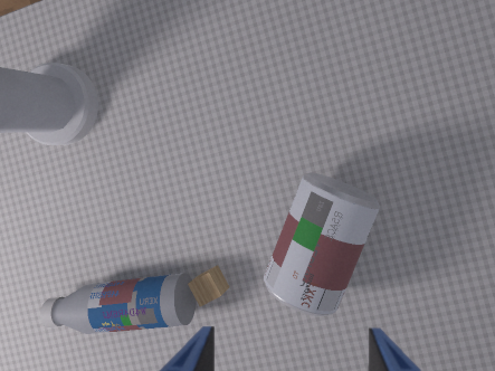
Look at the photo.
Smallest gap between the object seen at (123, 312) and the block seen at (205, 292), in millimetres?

5 millimetres

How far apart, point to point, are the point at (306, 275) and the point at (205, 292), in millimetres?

126 millimetres

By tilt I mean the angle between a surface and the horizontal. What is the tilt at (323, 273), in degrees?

20 degrees

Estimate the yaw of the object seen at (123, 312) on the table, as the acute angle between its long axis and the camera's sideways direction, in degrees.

10 degrees

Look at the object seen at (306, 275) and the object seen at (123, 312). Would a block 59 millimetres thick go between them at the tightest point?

yep

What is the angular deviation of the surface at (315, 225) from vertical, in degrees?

77 degrees

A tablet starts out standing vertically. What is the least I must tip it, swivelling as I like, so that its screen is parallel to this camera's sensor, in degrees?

73 degrees

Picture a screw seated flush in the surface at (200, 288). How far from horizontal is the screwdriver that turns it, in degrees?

90 degrees

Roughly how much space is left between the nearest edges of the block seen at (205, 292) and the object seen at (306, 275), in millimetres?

54 millimetres

